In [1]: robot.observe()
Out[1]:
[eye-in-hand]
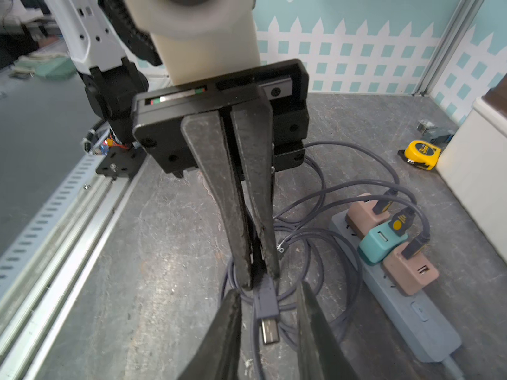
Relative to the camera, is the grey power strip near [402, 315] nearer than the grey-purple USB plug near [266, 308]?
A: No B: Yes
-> A: No
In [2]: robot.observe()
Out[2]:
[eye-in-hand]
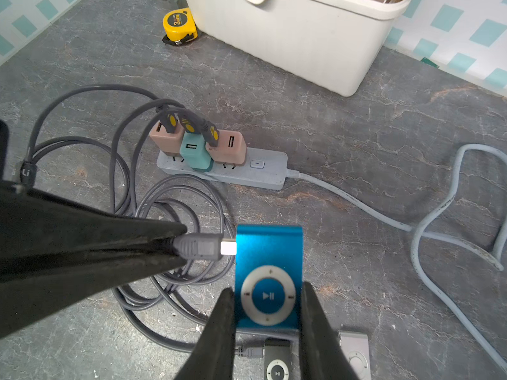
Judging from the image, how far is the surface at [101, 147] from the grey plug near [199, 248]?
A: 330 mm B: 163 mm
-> A: 330 mm
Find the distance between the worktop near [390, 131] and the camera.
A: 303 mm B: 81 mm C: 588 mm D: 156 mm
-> A: 303 mm
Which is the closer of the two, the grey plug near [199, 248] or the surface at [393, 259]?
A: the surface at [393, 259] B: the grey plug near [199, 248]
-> B: the grey plug near [199, 248]
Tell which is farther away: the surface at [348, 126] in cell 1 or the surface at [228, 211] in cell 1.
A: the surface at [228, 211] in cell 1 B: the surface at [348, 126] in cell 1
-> B: the surface at [348, 126] in cell 1
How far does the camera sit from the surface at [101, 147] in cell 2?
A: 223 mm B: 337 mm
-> B: 337 mm
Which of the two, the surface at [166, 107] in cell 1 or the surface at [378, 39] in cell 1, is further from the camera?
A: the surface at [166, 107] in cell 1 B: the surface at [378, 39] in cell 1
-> B: the surface at [378, 39] in cell 1
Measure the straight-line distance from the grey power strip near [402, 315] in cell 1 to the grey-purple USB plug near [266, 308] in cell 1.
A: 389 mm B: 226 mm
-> B: 226 mm
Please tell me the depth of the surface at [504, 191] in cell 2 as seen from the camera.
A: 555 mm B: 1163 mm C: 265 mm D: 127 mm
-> C: 265 mm
